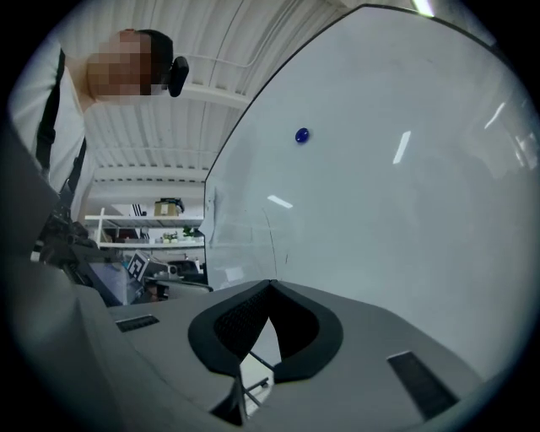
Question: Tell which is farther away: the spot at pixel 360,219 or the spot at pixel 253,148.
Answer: the spot at pixel 253,148

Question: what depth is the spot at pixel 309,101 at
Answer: 20.8 cm

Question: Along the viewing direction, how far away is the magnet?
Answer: 20.5 cm

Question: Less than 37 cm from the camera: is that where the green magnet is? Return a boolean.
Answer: not in view

